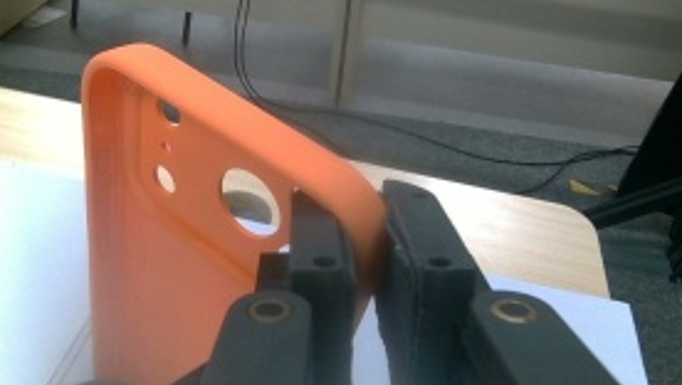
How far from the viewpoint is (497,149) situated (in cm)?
158.0

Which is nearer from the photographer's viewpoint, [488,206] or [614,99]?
[488,206]

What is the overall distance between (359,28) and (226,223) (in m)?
1.373

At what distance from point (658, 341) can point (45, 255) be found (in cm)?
125.0

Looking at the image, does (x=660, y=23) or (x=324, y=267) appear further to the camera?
(x=660, y=23)

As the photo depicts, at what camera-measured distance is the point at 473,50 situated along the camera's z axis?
143.3 centimetres

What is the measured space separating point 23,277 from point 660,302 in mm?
1328

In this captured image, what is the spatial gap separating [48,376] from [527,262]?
29.3cm

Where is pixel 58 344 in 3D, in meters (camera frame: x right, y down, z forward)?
(-0.144, 0.077, 0.264)

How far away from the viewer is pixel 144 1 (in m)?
1.447

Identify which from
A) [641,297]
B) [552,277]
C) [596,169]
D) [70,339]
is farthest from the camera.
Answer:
[596,169]

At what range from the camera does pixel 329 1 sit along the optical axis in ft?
4.571

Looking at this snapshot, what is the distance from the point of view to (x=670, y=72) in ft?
4.603

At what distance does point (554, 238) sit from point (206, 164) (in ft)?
1.032

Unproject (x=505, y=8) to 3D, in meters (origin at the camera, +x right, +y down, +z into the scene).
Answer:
(0.403, -0.454, 1.345)

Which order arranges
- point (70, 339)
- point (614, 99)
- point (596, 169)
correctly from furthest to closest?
point (614, 99), point (596, 169), point (70, 339)

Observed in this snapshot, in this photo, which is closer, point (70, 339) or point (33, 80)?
point (70, 339)

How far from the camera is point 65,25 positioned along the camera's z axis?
1856 mm

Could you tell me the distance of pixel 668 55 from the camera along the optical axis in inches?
53.93

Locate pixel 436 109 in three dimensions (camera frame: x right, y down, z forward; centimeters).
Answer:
(28.9, -25.4, 167.0)

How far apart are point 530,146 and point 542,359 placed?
163.4 cm

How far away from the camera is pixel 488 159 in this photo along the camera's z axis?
154.7cm

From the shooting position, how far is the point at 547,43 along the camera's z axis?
1389mm
